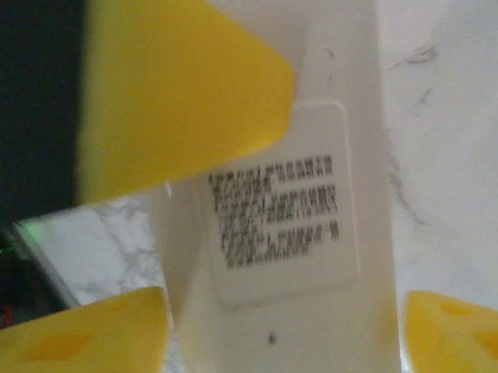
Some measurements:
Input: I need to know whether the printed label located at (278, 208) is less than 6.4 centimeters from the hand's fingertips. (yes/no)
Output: yes
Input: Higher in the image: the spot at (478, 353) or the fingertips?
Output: the fingertips
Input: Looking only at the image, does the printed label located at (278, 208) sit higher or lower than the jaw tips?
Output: higher
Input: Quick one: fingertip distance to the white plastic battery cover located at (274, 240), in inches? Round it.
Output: 1
